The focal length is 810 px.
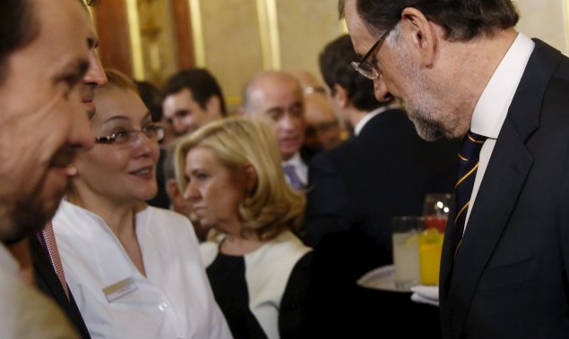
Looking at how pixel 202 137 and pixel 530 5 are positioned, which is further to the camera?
pixel 530 5

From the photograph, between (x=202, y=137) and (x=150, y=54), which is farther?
(x=150, y=54)

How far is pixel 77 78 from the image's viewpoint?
0.92 m

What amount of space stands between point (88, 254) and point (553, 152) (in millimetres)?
1276

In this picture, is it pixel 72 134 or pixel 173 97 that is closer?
pixel 72 134

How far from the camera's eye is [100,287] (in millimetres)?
2140

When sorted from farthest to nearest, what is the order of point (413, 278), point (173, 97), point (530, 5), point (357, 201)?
point (530, 5), point (173, 97), point (357, 201), point (413, 278)

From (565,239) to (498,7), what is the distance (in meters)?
0.55

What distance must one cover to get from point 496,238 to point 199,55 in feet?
23.9

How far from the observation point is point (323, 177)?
3.66m

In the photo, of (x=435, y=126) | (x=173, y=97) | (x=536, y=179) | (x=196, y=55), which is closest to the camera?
(x=536, y=179)

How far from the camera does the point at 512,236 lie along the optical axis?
149 centimetres

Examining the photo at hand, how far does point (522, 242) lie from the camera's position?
57.8 inches

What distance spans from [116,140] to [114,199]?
0.54 ft

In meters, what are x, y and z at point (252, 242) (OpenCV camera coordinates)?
(-0.12, 0.29, 3.16)

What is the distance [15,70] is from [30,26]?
5 centimetres

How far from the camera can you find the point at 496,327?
1.48 metres

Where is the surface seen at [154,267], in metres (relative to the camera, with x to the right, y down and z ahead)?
(-0.37, 0.28, 2.31)

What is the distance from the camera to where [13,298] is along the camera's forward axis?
0.71 metres

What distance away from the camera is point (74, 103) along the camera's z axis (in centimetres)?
93

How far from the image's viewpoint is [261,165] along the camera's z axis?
10.5 feet

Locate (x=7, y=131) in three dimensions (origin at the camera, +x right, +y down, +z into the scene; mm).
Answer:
(-275, -38, 829)

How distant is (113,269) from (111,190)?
0.84 ft
